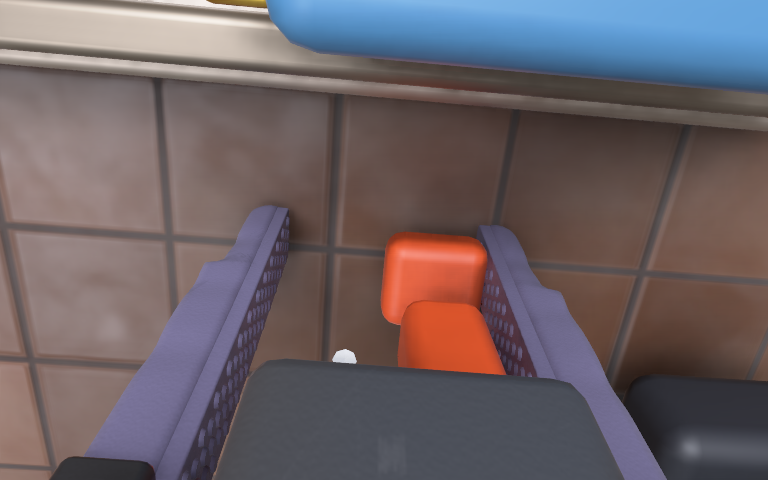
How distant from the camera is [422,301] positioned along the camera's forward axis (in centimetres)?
12.9

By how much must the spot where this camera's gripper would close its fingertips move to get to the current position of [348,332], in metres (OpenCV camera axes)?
(-0.011, 0.031, 0.014)

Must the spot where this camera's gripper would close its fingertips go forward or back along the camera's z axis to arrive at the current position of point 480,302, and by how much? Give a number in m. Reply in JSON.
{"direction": "back", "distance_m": 0.018}

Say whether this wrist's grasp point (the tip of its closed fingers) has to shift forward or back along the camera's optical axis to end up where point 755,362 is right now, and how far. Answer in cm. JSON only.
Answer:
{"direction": "forward", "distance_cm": 2.1}

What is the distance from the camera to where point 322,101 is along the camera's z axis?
152 millimetres

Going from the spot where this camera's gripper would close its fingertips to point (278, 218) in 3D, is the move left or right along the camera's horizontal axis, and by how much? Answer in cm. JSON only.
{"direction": "left", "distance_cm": 3.0}

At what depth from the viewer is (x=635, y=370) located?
0.191 m

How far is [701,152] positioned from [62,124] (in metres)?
0.184

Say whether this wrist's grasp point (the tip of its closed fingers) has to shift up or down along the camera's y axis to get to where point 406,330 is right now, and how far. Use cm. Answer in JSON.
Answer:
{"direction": "down", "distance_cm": 2.0}

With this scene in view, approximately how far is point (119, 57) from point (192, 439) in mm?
82

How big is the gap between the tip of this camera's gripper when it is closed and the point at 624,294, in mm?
82

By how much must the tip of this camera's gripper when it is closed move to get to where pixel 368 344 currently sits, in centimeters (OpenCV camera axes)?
(-0.5, 3.5, 1.6)

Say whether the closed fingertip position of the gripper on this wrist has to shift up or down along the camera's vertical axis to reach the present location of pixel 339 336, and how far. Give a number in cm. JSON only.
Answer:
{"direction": "down", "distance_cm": 3.2}

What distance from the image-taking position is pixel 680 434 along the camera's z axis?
0.143 meters

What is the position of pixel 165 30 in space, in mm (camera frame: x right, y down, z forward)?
(-45, -44, 113)

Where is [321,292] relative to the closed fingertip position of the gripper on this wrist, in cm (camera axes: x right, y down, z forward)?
(-2.0, 1.7, 0.8)

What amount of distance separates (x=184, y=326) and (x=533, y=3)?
82 mm

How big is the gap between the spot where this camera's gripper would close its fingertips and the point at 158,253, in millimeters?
70

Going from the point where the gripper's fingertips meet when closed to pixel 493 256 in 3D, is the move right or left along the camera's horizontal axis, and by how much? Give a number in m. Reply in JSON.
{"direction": "right", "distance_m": 0.030}

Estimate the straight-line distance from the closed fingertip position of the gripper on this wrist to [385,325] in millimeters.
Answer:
31
